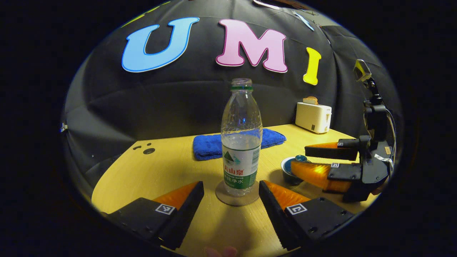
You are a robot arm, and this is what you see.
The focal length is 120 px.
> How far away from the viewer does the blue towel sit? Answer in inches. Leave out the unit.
13.4
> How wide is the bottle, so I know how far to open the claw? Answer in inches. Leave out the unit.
1.9
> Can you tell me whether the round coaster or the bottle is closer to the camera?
bottle
